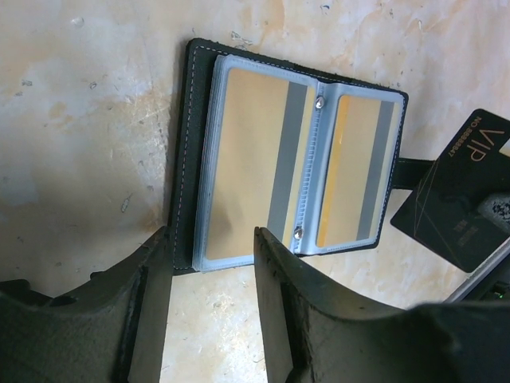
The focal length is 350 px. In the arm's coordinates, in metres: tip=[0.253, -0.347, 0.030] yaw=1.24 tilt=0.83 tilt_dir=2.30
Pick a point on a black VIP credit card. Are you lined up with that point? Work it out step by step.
Black VIP credit card: at (489, 163)
Spot straight below the gripper: (206, 232)
Gap right in the picture: about 0.158 m
Gap up in the picture: about 0.028 m
Picture right, in the arm's axes = (cos(yaw), sin(yaw)) = (cos(1.24), sin(1.24)) = (0.325, 0.946)
Picture up, in the arm's axes = (-sin(yaw), cos(yaw)) = (-0.946, 0.325)
Move = gap right * picture right + gap up * picture up = 0.158 * (0.325, 0.946) + 0.028 * (-0.946, 0.325) = (0.025, 0.159) m
Goal = tip + move = (0.253, -0.347) + (0.025, 0.159) = (0.278, -0.188) m
Distance to move = sqrt(0.025^2 + 0.159^2) = 0.161 m
Lined up (within 0.02 m)? 0.161 >= 0.02, so no
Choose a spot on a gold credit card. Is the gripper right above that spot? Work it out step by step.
Gold credit card: at (367, 116)
Spot straight below the gripper: (206, 232)
Gap right in the picture: about 0.102 m
Gap up in the picture: about 0.054 m
Picture right, in the arm's axes = (cos(yaw), sin(yaw)) = (cos(1.24), sin(1.24)) = (0.325, 0.946)
Picture up, in the arm's axes = (-sin(yaw), cos(yaw)) = (-0.946, 0.325)
Move = gap right * picture right + gap up * picture up = 0.102 * (0.325, 0.946) + 0.054 * (-0.946, 0.325) = (-0.018, 0.114) m
Goal = tip + move = (0.253, -0.347) + (-0.018, 0.114) = (0.235, -0.233) m
Distance to move = sqrt((-0.018)^2 + 0.114^2) = 0.115 m
Lined up (within 0.02 m)? 0.115 >= 0.02, so no
